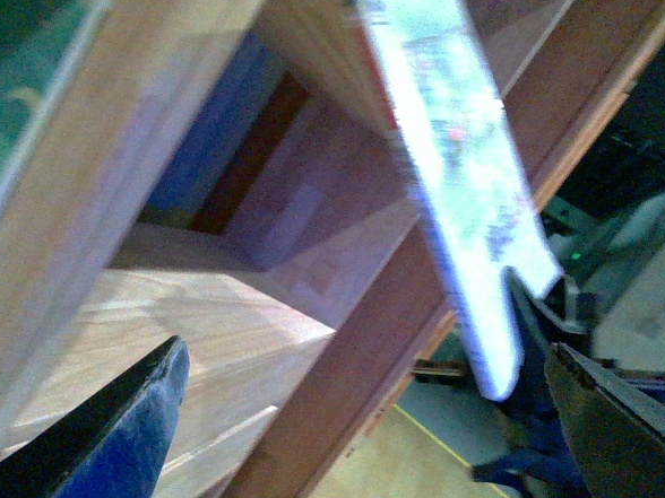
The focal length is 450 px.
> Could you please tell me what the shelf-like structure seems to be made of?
Wood, or a wood-look material
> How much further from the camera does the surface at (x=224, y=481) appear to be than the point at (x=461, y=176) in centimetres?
46.0
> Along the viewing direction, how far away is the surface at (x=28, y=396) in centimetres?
23.0
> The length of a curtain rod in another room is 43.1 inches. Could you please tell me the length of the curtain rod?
43.1 inches
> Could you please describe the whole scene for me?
The view is tilted and shows what looks like part of a wooden shelf or cabinet, with a pale, flat, patterned item in front of it at the upper right. Dark, blurry shapes are on the right, and parts of the gripper show at the lower left and lower right edges.
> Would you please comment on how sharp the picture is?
The picture is rather soft, with noticeable blur on the pale item and in the background.
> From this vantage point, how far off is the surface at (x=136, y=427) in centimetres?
7.7
